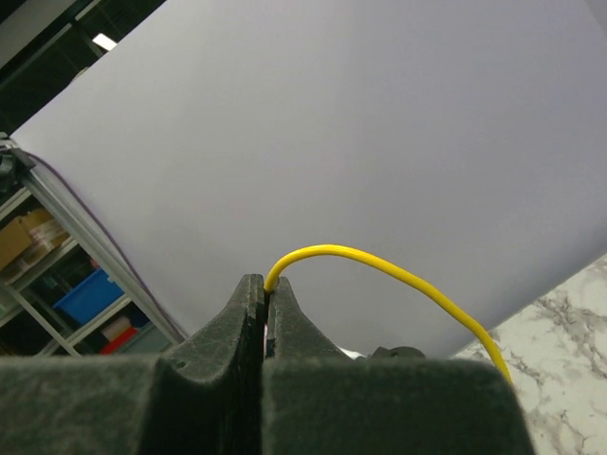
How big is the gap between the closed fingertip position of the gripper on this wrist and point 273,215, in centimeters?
69.5

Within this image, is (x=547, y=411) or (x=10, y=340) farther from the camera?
(x=10, y=340)

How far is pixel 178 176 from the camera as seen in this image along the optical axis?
808 mm

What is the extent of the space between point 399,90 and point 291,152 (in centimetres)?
23.9

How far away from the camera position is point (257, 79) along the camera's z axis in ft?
2.549

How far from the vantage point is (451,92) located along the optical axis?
810mm

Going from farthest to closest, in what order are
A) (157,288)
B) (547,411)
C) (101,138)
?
1. (157,288)
2. (101,138)
3. (547,411)

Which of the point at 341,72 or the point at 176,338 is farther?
the point at 176,338

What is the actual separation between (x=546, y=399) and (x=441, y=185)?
0.421m

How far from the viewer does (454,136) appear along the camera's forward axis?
830mm

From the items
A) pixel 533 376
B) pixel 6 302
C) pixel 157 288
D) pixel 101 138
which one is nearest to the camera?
pixel 533 376

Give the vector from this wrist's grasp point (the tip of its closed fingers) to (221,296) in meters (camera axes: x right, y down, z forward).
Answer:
(-0.164, 0.128, 0.726)

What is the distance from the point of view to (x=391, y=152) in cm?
82.8

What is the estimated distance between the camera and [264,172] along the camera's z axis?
81.8 cm

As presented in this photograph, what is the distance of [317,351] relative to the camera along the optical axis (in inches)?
3.29

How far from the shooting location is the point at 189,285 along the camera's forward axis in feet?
2.831

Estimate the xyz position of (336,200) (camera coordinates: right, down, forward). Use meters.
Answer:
(0.065, -0.055, 0.843)

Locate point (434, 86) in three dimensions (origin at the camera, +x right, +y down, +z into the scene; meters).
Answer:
(0.253, -0.272, 0.805)

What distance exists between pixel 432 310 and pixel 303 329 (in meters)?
0.885

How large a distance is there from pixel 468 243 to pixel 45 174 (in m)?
0.861

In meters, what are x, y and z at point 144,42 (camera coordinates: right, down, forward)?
(-0.296, -0.345, 0.749)

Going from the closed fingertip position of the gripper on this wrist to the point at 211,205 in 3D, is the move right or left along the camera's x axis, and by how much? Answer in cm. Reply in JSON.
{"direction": "left", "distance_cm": 17.4}

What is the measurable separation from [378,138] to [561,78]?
37.3cm

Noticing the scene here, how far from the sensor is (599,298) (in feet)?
2.549

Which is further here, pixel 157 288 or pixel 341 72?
pixel 157 288

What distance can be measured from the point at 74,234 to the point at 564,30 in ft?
3.346

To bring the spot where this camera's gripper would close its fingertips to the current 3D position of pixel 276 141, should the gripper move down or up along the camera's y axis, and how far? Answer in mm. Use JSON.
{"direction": "up", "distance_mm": 188}
